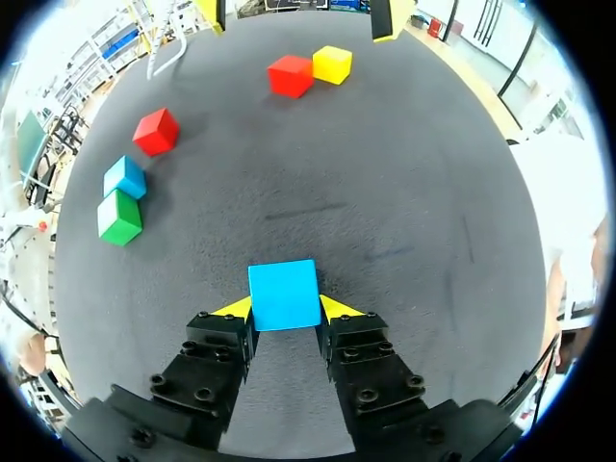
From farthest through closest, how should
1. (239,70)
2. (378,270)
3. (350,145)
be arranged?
(239,70) → (350,145) → (378,270)

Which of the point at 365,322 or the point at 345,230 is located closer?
the point at 365,322

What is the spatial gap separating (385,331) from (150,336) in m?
0.15

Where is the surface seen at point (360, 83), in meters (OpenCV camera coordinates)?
(0.068, -0.146, 0.166)

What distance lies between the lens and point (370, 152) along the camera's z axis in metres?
0.14

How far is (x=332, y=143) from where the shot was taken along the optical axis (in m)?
0.14

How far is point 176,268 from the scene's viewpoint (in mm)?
121

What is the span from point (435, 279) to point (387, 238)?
0.05 meters

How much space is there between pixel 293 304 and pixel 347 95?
18.1cm

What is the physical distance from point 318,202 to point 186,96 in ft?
0.66

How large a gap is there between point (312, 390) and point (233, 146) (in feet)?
0.60

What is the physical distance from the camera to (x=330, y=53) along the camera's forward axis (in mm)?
145

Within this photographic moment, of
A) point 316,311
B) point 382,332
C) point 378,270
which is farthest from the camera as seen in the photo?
point 378,270

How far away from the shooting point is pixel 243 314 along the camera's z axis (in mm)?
77

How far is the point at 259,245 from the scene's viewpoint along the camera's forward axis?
12.4 cm

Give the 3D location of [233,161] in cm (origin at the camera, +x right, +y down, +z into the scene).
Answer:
(-4.6, -4.7, 14.3)

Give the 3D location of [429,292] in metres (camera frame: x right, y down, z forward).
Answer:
(0.089, 0.045, 0.108)

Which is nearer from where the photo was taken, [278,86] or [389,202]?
[389,202]

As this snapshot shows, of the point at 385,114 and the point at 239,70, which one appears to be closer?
the point at 385,114

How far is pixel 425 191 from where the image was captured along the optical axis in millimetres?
128

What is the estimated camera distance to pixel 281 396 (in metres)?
0.09

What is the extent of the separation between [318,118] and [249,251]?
118 millimetres

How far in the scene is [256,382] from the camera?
9.7 centimetres
